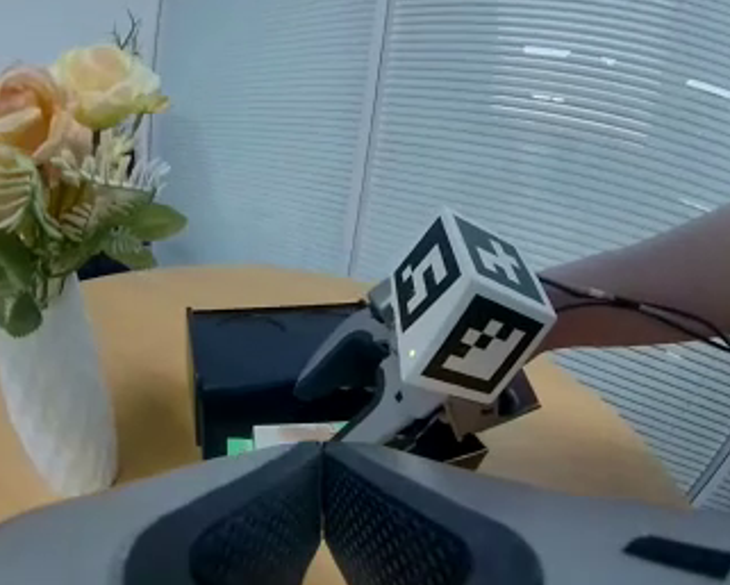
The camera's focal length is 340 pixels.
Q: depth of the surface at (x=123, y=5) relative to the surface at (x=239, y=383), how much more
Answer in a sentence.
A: It's 73.9 centimeters farther away.
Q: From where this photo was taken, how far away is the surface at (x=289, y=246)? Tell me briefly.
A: 102.8 centimeters from the camera.
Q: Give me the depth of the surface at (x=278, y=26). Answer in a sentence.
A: The surface at (x=278, y=26) sits about 83.4 centimeters away.
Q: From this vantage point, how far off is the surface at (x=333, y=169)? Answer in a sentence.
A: Its depth is about 88.9 centimeters.
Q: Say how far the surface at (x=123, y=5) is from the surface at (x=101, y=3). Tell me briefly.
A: Best guess: 10.8 centimeters.
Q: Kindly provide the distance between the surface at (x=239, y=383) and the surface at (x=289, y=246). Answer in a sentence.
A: I get 78.6 centimeters.
